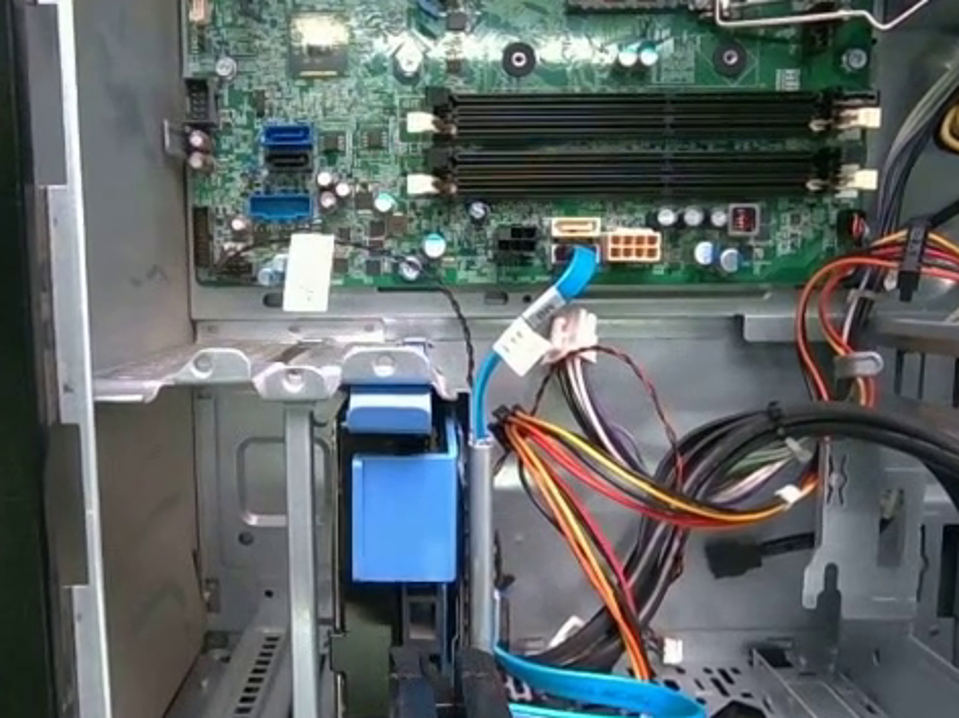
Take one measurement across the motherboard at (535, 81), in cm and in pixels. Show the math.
Physical size ≈ 24.4 cm
Endpoints: (186, 81), (870, 81)
Size in the image = 870 − 186 = 684 px
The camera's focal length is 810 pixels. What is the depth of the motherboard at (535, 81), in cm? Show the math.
Distance = focal length × physical size ÷ size in the image = 810 × 24.4 ÷ 684 = 28.9 cm
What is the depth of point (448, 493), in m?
0.163
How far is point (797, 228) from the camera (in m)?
0.292
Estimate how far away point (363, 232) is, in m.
0.296
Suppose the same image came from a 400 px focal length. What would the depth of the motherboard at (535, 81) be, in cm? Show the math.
Distance = focal length × physical size ÷ size in the image = 400 × 24.4 ÷ 684 = 14.3 cm
